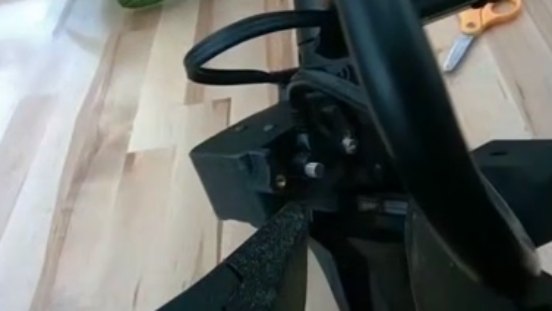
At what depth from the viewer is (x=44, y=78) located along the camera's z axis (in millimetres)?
498

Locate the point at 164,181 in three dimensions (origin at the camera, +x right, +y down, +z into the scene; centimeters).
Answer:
(-8.4, 1.9, 37.2)

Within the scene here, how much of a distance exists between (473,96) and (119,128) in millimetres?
296

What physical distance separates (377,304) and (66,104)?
36.2 cm

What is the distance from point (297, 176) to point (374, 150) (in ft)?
0.103

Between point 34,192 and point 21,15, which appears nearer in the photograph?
point 34,192

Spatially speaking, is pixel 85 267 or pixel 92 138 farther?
pixel 92 138

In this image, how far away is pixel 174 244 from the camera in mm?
334

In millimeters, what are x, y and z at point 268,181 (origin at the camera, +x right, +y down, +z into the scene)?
(-2, 9, 162)

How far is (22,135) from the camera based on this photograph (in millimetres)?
448

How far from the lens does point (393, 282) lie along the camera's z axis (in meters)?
0.206

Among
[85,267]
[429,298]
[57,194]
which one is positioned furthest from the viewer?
[57,194]

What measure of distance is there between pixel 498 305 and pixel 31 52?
0.573 m

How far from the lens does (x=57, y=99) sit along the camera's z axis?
1.539 feet

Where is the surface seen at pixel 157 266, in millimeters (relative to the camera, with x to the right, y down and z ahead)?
(-78, 74, 327)

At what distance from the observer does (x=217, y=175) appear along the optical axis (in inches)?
7.10

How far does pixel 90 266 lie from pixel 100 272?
1.1 cm

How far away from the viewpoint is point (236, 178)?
0.561ft

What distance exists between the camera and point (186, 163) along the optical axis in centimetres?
37.9

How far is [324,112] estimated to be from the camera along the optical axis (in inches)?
6.71

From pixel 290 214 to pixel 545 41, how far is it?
1.178 ft

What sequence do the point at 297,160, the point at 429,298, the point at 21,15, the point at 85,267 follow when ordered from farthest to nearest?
the point at 21,15 → the point at 85,267 → the point at 297,160 → the point at 429,298
